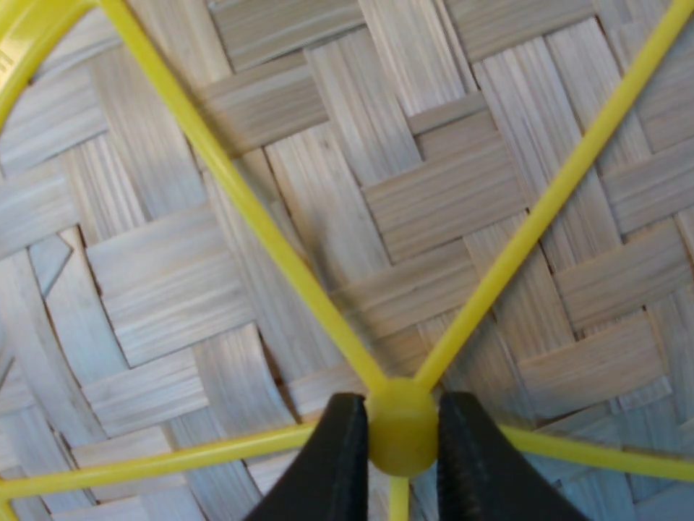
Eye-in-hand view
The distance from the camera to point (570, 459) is 13.2 cm.
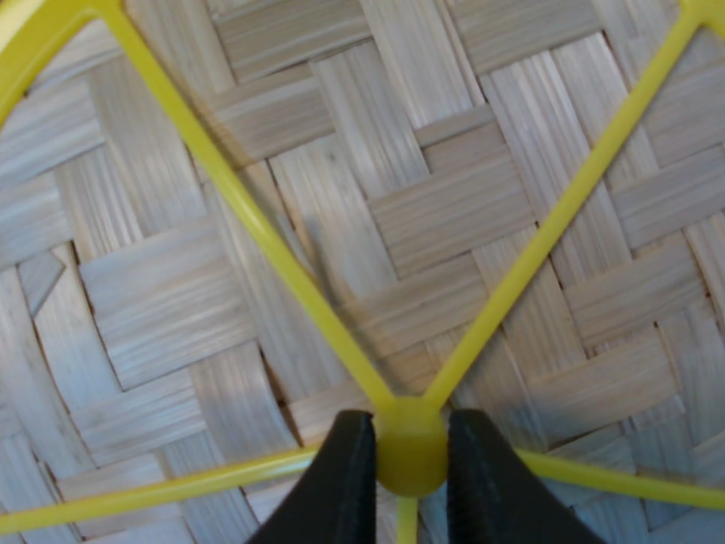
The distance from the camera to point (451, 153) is 12.9 cm.
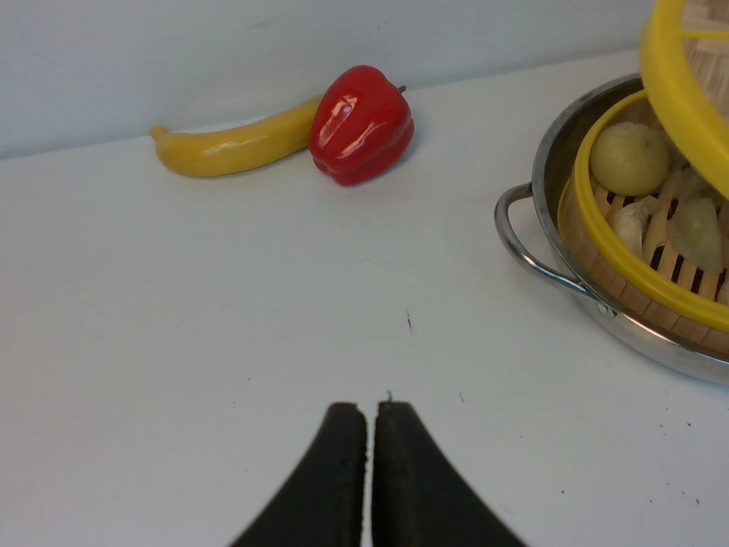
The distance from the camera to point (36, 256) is 54.6 cm.
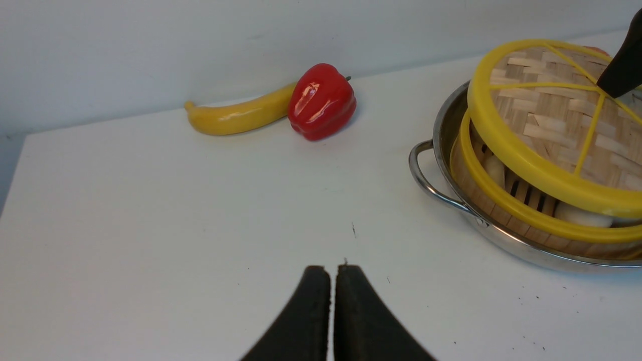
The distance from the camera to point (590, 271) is 39.1 cm.
